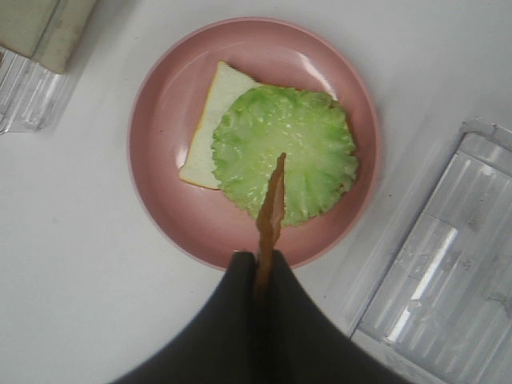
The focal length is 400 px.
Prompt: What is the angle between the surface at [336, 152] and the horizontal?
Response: 5°

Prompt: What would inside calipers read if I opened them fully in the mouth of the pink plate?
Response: 0.196 metres

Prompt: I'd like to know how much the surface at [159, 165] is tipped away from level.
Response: 25°

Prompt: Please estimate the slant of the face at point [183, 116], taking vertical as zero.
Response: 84°

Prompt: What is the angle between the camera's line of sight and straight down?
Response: 8°

